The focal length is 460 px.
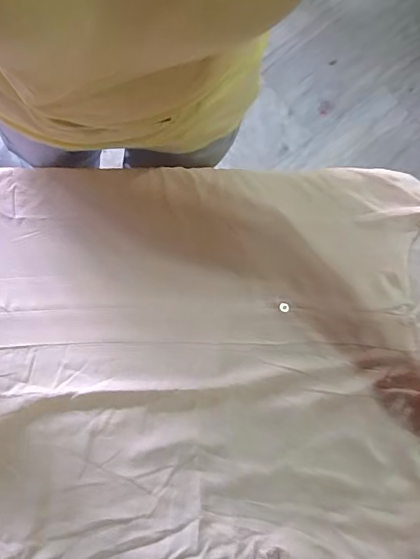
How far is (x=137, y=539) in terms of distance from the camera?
500 mm

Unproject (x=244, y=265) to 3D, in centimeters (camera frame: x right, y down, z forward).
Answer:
(3.6, -1.9, 58.5)

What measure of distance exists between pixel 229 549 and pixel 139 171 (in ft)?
1.471

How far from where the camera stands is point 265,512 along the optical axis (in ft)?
1.754

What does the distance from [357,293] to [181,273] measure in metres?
0.214

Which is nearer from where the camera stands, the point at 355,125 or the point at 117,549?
the point at 117,549

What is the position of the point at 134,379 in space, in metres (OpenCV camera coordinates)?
(-0.091, 0.114, 0.525)

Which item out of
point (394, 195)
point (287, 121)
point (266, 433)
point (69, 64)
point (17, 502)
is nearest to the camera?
point (69, 64)

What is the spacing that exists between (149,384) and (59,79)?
33.9 cm

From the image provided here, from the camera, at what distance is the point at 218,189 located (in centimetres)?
58.9

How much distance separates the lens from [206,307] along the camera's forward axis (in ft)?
1.846

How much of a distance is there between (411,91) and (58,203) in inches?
52.05

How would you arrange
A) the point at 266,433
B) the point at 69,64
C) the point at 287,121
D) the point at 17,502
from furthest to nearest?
1. the point at 287,121
2. the point at 266,433
3. the point at 17,502
4. the point at 69,64

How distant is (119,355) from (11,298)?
14.6 cm

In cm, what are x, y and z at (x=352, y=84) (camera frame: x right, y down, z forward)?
(42.4, -61.6, 154.1)

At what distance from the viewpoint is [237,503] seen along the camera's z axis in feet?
1.742

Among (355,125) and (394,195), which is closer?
(394,195)

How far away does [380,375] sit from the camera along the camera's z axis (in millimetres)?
588

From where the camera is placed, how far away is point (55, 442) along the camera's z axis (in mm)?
497

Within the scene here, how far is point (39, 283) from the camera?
1.720 ft

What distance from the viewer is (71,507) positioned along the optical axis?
48.9 cm

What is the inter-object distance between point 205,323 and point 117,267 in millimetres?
124

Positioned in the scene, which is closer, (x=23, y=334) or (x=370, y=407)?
(x=23, y=334)
